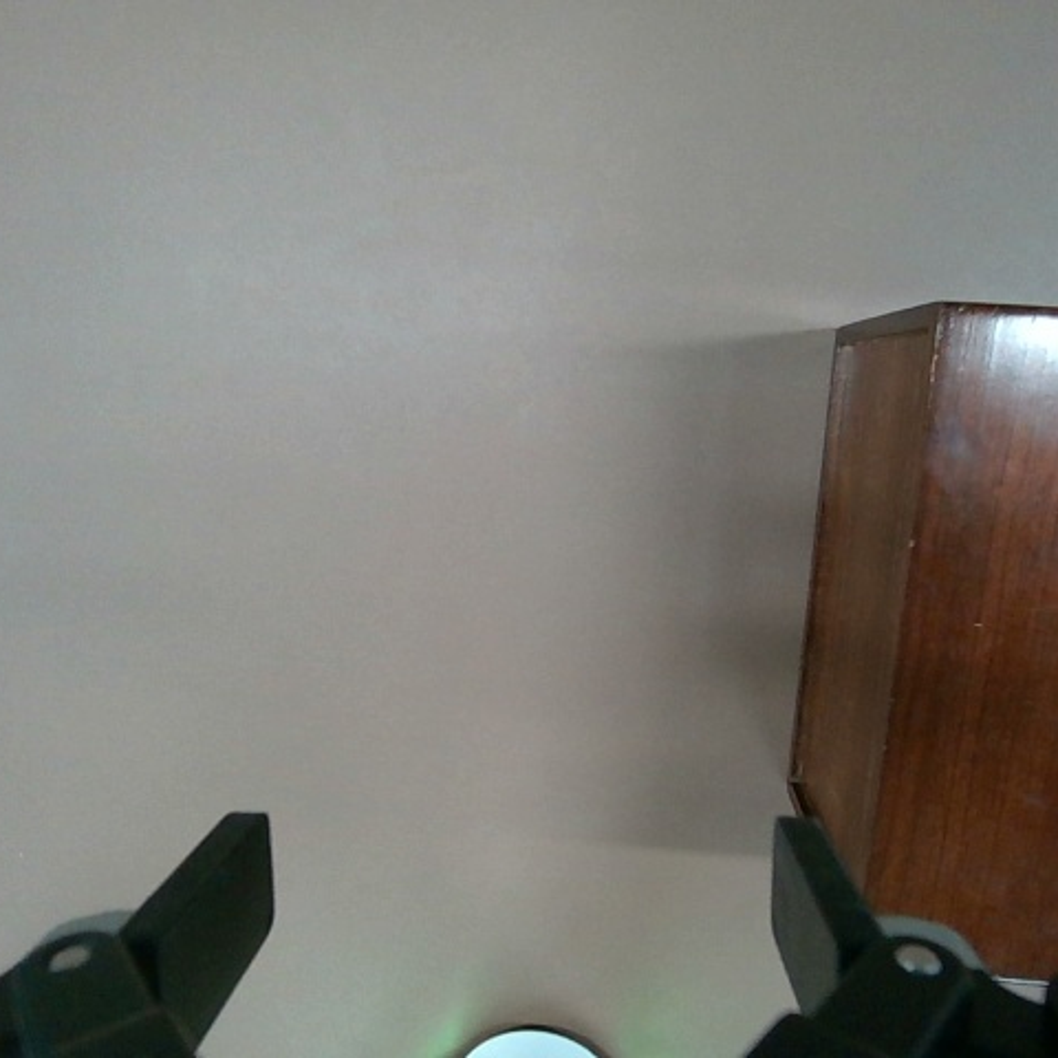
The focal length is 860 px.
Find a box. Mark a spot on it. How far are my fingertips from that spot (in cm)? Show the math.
Where the fingertips would meet: pixel (521, 861), depth ≈ 16.4 cm
Box: pixel (1043, 638), depth ≈ 41.1 cm
Forward = object depth − fingertip depth = 41.1 − 16.4 = 24.7 cm
Right of the fingertips ≈ 23.7 cm
Down from the fingertips ≈ -1.4 cm
Total distance = √(forward² + right² + down²) = √(24.7² + 23.7² + (-1.4)²) = 34.3 cm
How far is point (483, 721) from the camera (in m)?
0.665
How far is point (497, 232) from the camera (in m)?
0.599
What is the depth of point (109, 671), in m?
0.680
